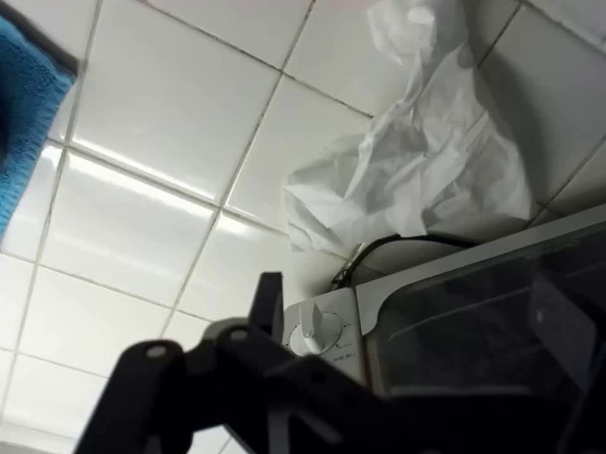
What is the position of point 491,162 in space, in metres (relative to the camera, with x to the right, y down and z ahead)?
(0.124, -0.042, 0.300)

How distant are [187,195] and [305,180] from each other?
8.7 cm

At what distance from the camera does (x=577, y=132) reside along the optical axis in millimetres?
311

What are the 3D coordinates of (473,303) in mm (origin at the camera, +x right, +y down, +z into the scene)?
(130, 59, 349)

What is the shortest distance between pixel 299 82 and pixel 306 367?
0.229 meters

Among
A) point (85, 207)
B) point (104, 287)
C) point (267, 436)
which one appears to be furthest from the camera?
point (104, 287)

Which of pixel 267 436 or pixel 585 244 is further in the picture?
pixel 585 244

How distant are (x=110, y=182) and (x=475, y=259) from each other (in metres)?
0.273

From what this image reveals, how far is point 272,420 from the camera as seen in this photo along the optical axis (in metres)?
0.097

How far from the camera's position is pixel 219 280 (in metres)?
0.381

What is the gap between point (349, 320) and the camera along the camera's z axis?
326 millimetres

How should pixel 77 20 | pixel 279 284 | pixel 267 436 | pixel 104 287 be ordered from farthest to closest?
pixel 104 287 → pixel 77 20 → pixel 279 284 → pixel 267 436

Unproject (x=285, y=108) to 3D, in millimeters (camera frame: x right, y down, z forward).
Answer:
(-11, -77, 300)

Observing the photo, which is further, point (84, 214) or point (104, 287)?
point (104, 287)

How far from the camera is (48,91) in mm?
292

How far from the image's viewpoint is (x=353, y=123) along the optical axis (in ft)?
1.000

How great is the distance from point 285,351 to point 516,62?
260mm

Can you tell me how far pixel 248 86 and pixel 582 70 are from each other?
8.36 inches

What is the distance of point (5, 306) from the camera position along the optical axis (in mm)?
402

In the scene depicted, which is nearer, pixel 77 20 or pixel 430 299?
pixel 77 20

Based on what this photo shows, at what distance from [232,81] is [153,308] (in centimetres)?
21.0

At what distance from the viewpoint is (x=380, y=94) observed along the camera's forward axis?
294mm

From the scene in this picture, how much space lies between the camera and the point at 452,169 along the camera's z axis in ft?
0.976
